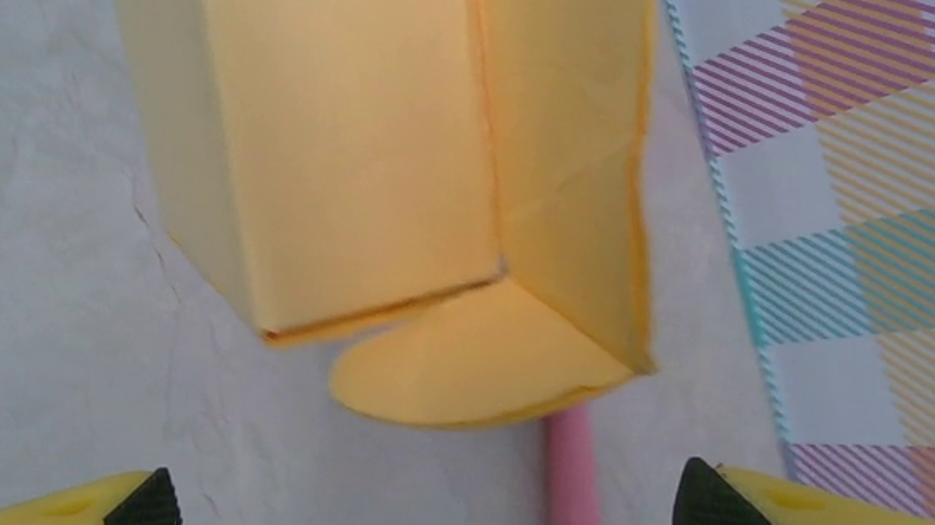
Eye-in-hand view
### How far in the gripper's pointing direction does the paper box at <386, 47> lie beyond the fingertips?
~0.023 m

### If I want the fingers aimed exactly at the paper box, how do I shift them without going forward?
0.006 m to the left and 0.059 m up

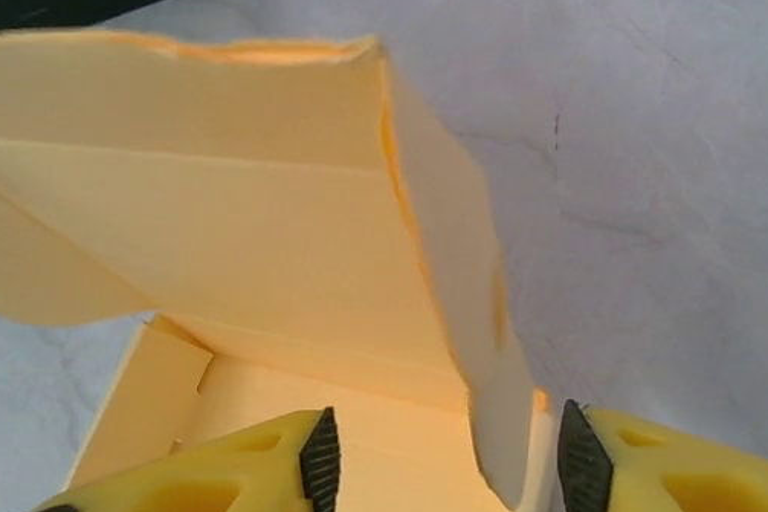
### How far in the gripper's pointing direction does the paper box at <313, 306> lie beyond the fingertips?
~0.062 m

